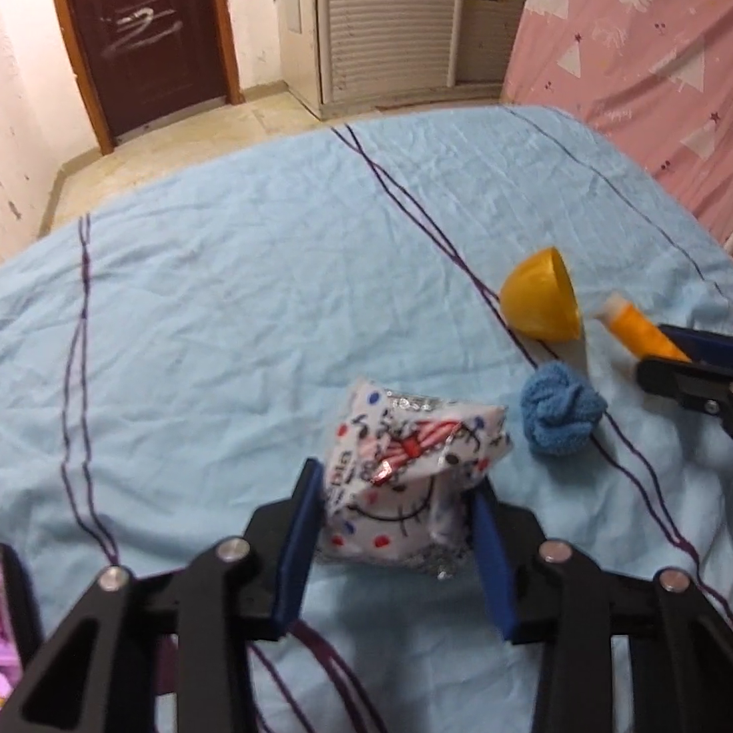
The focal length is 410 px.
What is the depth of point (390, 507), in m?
0.10
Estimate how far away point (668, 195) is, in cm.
27.0
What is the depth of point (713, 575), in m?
0.12
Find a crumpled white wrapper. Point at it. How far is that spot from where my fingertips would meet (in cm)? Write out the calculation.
Where the fingertips would meet: at (393, 484), depth ≈ 13.1 cm
Crumpled white wrapper: at (411, 483), depth ≈ 9.5 cm
Ahead = object depth − fingertip depth = 9.5 − 13.1 = -3.6 cm
Right of the fingertips ≈ 0.4 cm
Down from the fingertips ≈ -0.9 cm
Total distance = √(ahead² + right² + down²) = √((-3.6)² + 0.4² + (-0.9)²) = 3.7 cm
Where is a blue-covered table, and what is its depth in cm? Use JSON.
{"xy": [228, 330], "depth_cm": 17.8}
